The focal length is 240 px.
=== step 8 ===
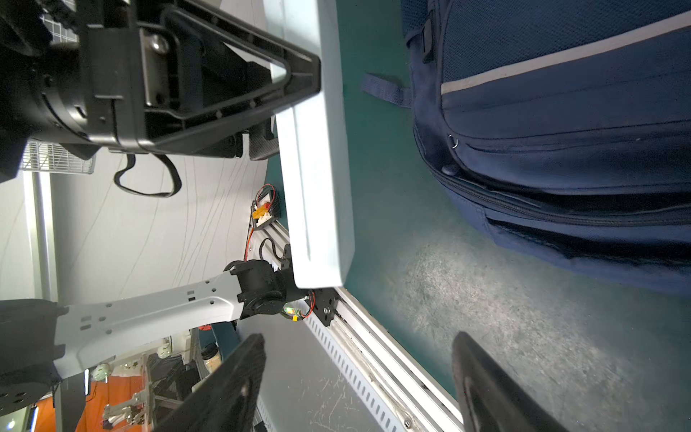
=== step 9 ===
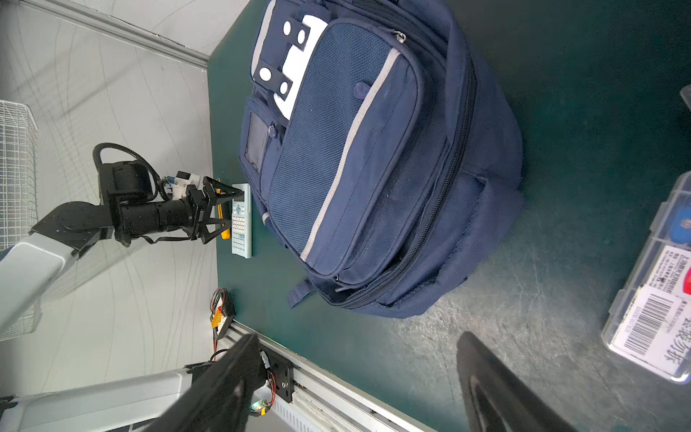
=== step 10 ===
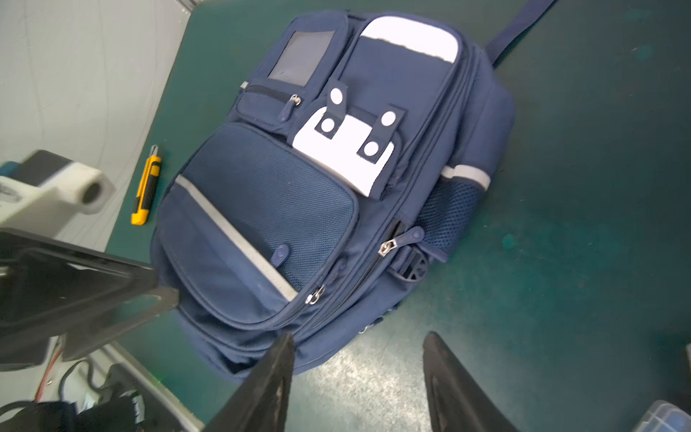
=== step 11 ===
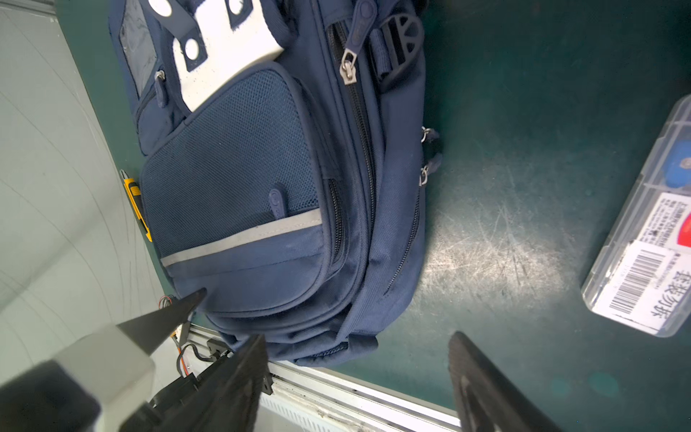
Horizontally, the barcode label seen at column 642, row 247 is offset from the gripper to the right.
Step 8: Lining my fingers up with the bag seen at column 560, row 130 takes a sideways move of 15.3cm to the right.
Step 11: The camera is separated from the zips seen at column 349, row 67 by 14.2cm.
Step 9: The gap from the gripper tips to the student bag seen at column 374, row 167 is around 14.8cm.
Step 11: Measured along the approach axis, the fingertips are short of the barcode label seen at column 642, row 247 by 5.0cm.
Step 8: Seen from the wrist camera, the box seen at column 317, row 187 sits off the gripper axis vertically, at 3.7cm up.
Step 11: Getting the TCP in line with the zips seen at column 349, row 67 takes 0.2cm to the left and 9.3cm up.
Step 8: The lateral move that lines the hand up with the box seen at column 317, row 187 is 1.9cm to the left.
